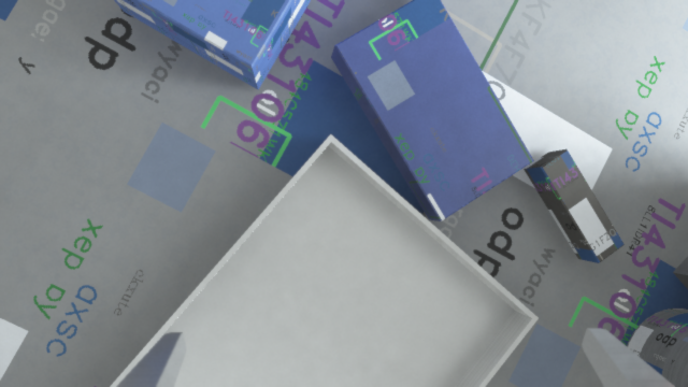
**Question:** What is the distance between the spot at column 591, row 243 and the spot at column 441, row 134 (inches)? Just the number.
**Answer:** 4.4

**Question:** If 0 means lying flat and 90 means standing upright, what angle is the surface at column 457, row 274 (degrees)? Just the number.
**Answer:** 0

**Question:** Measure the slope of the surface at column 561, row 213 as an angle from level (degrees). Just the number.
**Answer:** 89

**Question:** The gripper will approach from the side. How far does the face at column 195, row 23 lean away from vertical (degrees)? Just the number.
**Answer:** 90

